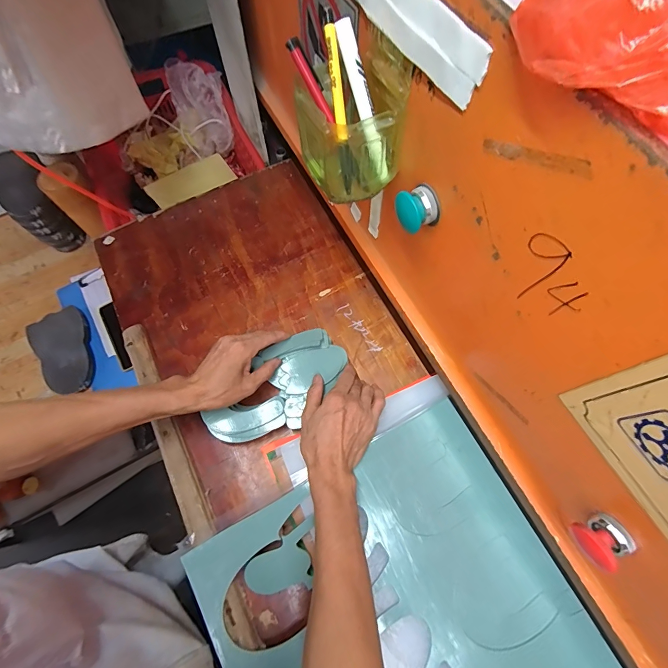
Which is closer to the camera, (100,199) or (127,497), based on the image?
(100,199)

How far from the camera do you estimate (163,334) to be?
581 millimetres

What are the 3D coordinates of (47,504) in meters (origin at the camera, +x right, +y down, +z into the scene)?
(-0.887, 0.528, 1.120)

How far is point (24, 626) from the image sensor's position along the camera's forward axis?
240 millimetres

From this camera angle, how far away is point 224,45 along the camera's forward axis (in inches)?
26.83

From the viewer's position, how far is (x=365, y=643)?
0.976 ft

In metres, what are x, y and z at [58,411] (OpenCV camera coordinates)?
(-0.286, 0.080, 0.374)

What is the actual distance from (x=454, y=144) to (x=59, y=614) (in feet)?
1.512

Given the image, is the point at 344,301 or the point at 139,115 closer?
the point at 139,115

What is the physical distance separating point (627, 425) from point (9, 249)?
1222 millimetres

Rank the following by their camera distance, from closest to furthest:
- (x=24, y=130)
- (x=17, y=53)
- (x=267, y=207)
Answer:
(x=17, y=53)
(x=24, y=130)
(x=267, y=207)

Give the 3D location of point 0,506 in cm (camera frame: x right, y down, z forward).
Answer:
(-98.3, 50.9, 106.6)

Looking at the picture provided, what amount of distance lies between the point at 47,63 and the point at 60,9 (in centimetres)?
5.2

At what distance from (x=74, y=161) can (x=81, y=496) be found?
1.073m

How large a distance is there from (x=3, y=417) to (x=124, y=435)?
3.153 feet

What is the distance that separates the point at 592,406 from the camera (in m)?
0.261

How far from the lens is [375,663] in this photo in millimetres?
292

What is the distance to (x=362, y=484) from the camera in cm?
45.3

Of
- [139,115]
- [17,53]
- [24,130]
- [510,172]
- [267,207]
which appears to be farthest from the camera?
[267,207]

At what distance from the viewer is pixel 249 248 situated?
640 millimetres

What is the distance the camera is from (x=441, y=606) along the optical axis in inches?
16.19

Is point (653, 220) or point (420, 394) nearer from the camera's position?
point (653, 220)

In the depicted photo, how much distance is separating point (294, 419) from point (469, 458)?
0.774ft
